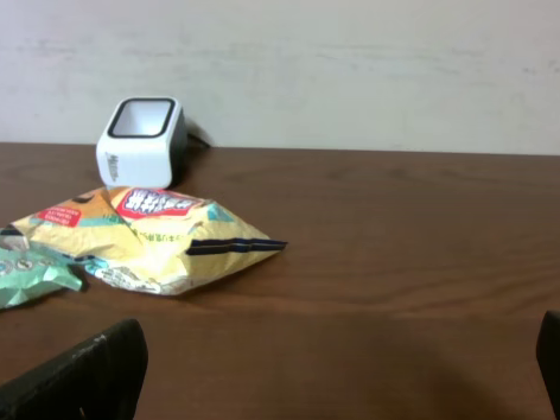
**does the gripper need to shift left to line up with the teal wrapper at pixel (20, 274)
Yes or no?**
Yes

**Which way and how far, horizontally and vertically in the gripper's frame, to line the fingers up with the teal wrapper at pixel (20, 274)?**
Left by 259 millimeters / down by 105 millimeters

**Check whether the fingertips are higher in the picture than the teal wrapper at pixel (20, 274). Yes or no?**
No

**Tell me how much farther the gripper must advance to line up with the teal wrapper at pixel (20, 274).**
About 189 millimeters

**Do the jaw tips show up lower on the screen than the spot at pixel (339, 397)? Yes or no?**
No

